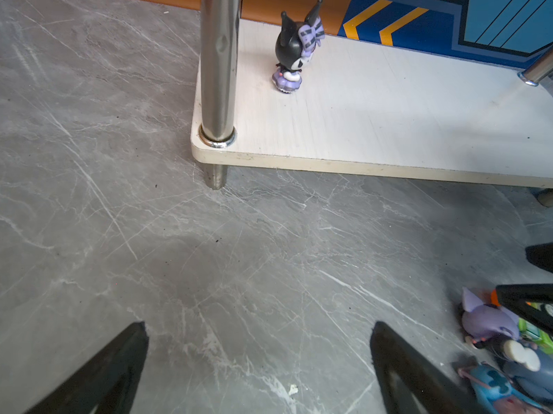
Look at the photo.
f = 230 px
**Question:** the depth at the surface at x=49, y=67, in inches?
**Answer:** 10 inches

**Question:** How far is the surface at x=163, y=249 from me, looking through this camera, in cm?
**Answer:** 20 centimetres

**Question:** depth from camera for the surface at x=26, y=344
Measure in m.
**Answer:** 0.15 metres

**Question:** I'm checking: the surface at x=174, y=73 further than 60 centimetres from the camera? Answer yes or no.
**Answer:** No

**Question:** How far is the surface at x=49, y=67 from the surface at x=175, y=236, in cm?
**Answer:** 26 centimetres

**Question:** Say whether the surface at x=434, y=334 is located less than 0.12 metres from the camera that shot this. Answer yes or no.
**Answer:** No

